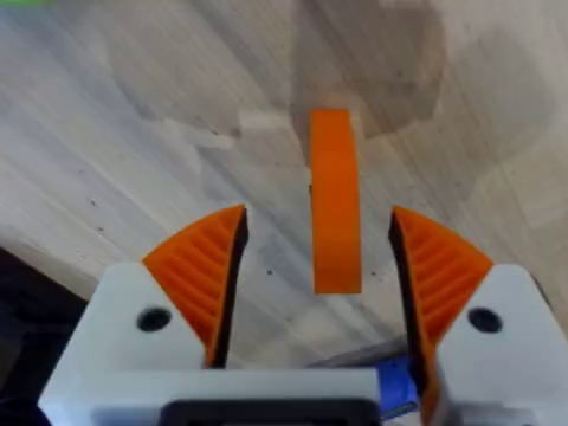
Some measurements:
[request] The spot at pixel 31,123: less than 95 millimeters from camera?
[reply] no
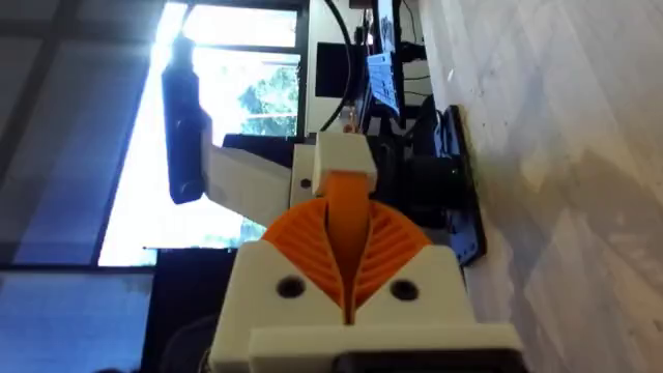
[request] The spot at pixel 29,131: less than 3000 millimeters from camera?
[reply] yes
